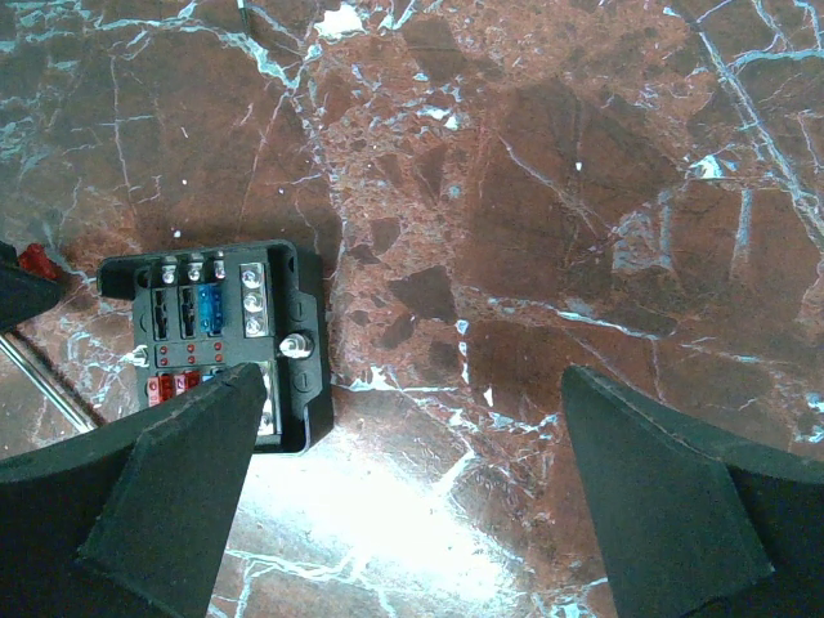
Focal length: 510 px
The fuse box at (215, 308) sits 0.205 m from the camera.
